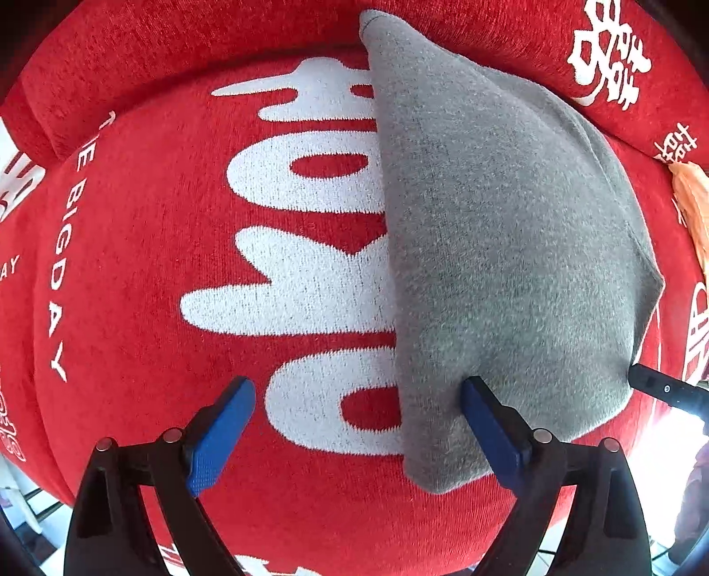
<question>Along the camera's optical axis, how much farther is the spot at (341, 416) than the spot at (215, 438)?
1. 1.0 cm
2. 4.6 cm
3. 10.0 cm
4. 2.1 cm</question>
<answer>2</answer>
<question>What's the camera's distance to the spot at (484, 321)?
1. 6.8 cm
2. 11.3 cm</question>
<answer>2</answer>
<question>Can you measure the spot at (351, 421) to the spot at (215, 438)?
1. 3.9 cm
2. 6.5 cm</question>
<answer>2</answer>
<question>7 cm: is the spot at (432, 145) farther than that from the camera?
1. Yes
2. No</question>
<answer>1</answer>
